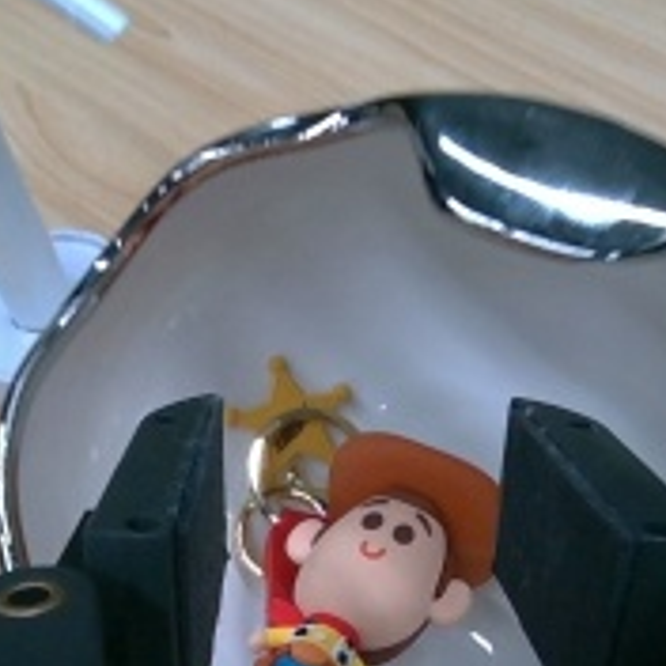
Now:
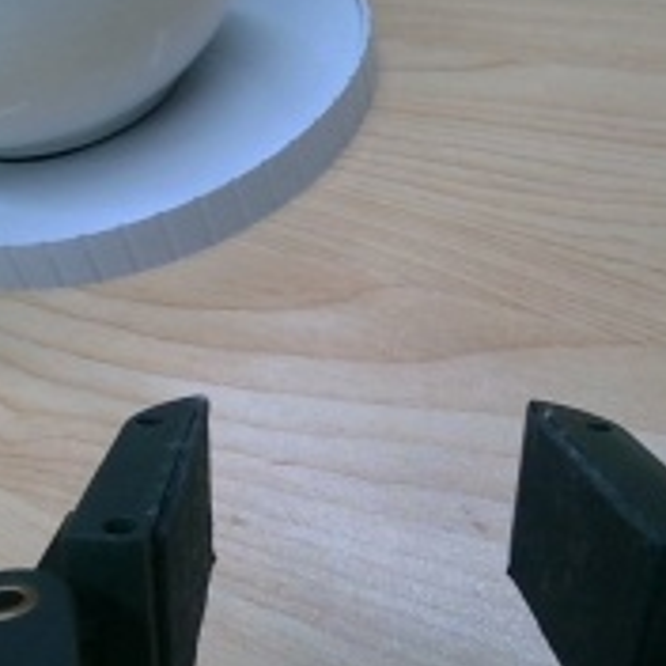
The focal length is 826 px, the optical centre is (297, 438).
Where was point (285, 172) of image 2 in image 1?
out of view
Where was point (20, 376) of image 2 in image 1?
out of view
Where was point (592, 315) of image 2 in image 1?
out of view
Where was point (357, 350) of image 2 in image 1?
out of view
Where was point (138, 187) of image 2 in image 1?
out of view
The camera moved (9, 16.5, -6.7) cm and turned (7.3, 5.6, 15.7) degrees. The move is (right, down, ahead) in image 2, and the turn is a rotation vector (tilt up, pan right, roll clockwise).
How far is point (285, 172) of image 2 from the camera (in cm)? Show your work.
In image 1: out of view, so can't triangulate
Depth ≈ 21.4 cm
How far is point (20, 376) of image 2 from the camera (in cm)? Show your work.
In image 1: out of view, so can't triangulate
Depth ≈ 19.9 cm
